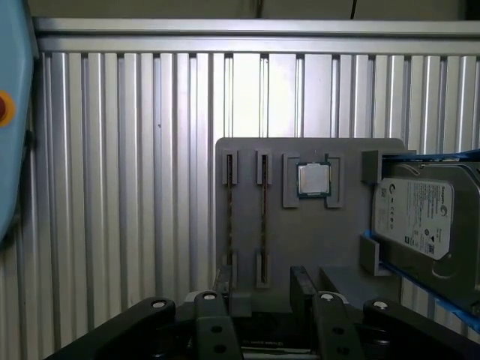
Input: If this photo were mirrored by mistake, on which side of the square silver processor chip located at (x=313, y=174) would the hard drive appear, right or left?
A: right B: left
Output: B
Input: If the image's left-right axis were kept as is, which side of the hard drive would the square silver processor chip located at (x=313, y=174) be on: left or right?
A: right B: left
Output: B
